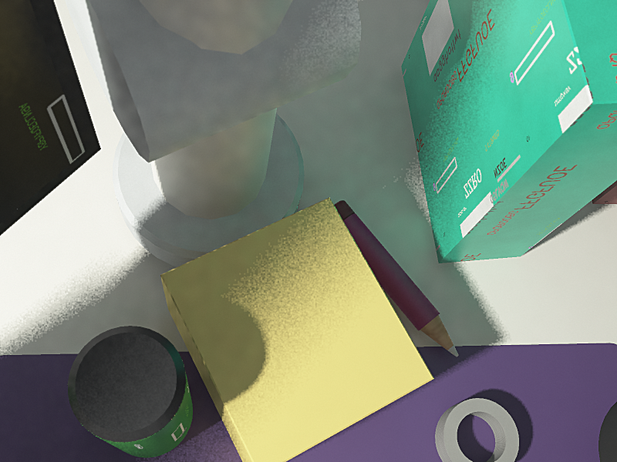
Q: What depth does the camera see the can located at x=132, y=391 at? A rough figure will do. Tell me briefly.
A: Roughly 33 cm.
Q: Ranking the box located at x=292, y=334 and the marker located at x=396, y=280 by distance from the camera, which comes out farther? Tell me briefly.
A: The marker is farther.
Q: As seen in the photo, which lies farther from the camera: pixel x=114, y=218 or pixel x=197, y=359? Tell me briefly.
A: Looks like pixel x=114, y=218.
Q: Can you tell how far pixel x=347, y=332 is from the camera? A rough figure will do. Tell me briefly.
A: Roughly 41 cm from the viewpoint.
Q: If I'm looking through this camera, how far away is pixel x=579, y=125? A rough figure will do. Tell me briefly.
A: Estimated at 33 cm.
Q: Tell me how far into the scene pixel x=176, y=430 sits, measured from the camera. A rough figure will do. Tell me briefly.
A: That's 38 cm.
